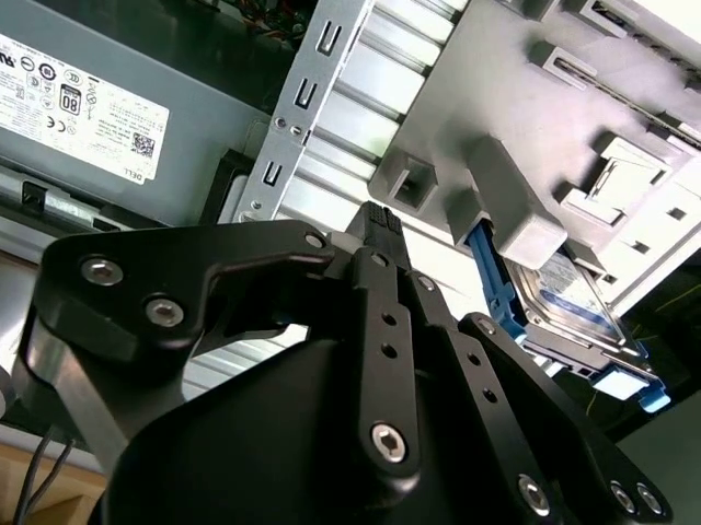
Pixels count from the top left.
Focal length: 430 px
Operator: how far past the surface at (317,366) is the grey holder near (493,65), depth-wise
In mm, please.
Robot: 230 millimeters
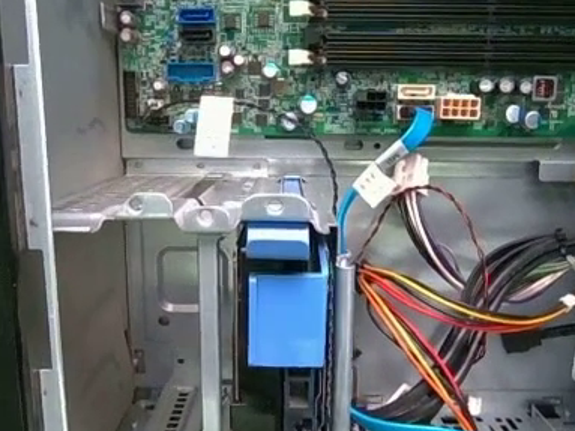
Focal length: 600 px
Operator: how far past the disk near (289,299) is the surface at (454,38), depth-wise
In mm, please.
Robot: 119 millimeters
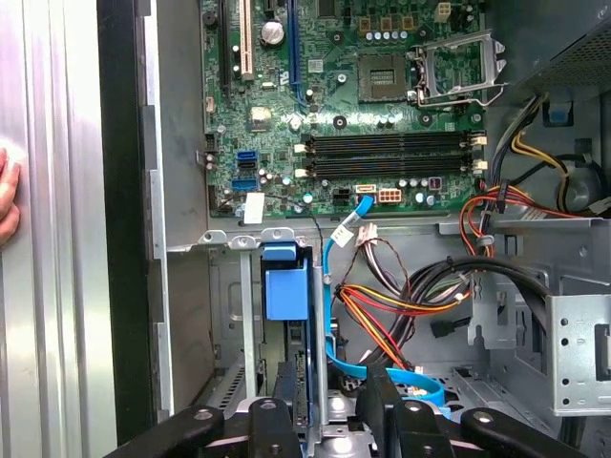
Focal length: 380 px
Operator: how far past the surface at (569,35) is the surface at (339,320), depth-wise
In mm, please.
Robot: 121 millimeters
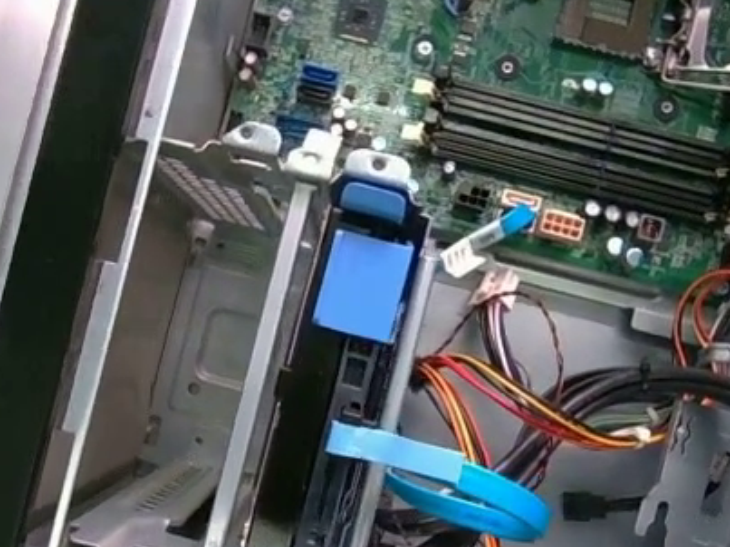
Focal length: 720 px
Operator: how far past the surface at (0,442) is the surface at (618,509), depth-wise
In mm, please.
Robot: 167 millimeters
